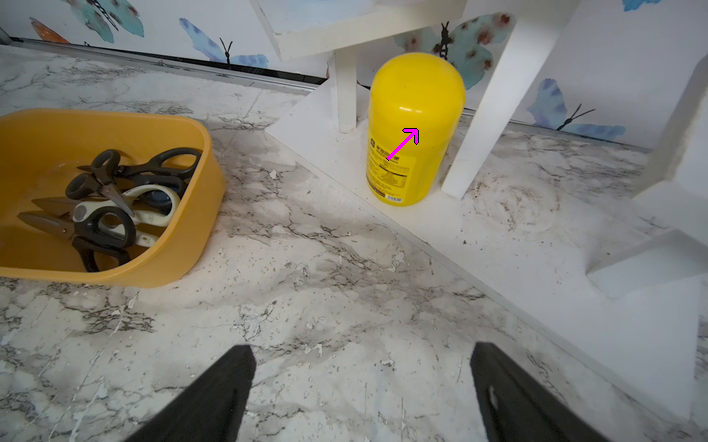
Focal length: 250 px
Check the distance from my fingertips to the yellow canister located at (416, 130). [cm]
About 14.7 centimeters
